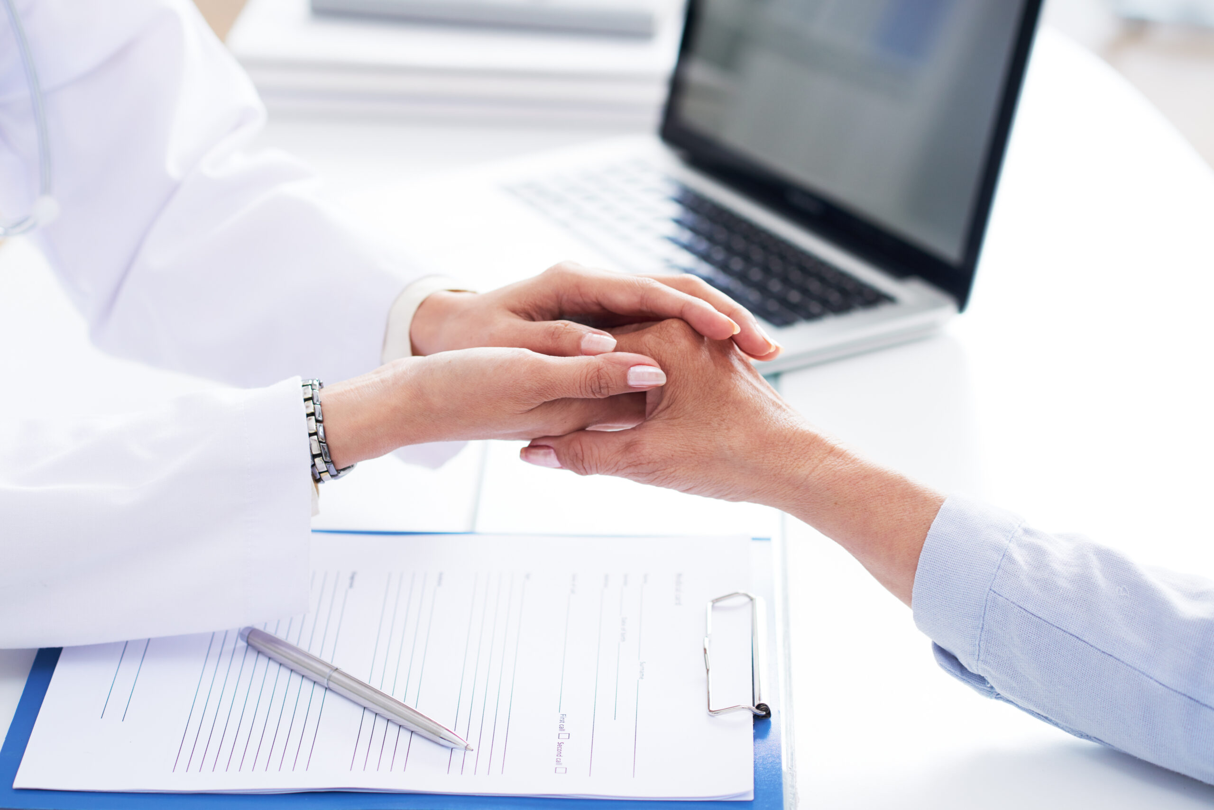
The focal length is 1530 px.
Q: real length of the paper form located at x=452, y=656? Use a full sentence.
A: The longest measurement of the paper form located at x=452, y=656 is around 28.8 cm.
Q: Tell me the distance from the viewpoint to the wristwatch located at x=318, y=434. Use a full sentence.
A: The depth of the wristwatch located at x=318, y=434 is 65.1 cm.
Q: Hey, how wide's the silver pen located at x=350, y=687? Use a full sentence.
A: For the silver pen located at x=350, y=687, the width is 0.9 cm.
Q: From the camera, how far is the paper form located at x=452, y=656? Use a full sentence.
A: The range from the camera to the paper form located at x=452, y=656 is 62.8 cm.
